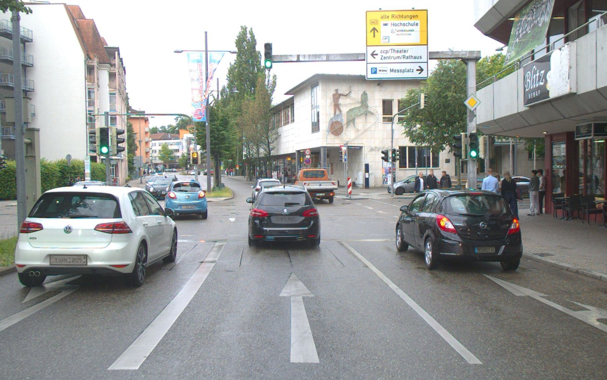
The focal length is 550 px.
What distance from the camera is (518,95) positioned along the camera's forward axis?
637 inches

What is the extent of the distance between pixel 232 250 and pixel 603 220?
481 inches

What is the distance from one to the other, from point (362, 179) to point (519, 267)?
1633 inches

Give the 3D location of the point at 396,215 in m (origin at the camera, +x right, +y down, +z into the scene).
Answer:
(3.99, 1.03, 23.48)

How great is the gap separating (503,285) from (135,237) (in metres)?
5.69

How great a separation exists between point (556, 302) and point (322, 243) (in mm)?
6550

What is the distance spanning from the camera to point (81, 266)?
7.56 metres

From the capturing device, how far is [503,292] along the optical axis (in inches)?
315

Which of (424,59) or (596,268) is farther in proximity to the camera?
(424,59)

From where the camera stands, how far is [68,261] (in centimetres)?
755

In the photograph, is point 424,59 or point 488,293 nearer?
point 488,293

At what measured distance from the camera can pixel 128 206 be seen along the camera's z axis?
8.17 metres

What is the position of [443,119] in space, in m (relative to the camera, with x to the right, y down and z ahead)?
(9.63, -4.61, 37.31)

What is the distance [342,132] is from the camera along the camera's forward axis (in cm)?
5058

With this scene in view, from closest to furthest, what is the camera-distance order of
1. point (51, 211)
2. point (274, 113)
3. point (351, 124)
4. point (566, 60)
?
1. point (51, 211)
2. point (566, 60)
3. point (351, 124)
4. point (274, 113)

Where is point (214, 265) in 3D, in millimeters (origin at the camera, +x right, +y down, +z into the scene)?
(-1698, 1373, 10465)

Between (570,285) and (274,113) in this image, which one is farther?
(274,113)

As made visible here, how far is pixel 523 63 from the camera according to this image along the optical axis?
51.8 ft

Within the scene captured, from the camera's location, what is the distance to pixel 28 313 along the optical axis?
23.5 feet

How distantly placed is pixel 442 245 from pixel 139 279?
16.5 feet

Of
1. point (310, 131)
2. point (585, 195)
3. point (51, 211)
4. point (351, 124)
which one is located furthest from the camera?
point (310, 131)

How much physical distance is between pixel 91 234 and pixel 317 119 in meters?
44.9

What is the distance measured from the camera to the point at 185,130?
43258 mm
